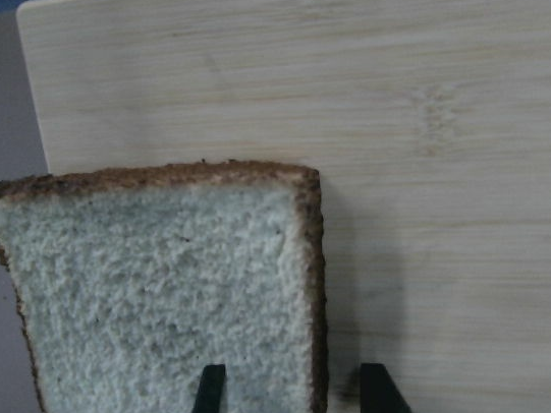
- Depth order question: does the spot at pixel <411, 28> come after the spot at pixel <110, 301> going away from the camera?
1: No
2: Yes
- 1
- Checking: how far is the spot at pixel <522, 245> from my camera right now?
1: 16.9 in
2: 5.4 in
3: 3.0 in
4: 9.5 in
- 2
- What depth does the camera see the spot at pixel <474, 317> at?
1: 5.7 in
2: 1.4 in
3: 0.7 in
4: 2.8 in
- 1
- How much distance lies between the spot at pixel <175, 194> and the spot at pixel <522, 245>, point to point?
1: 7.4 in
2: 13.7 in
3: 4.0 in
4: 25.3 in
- 3
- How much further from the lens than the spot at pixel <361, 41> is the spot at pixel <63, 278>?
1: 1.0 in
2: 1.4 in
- 1
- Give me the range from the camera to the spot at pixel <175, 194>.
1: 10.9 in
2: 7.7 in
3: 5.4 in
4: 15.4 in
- 3
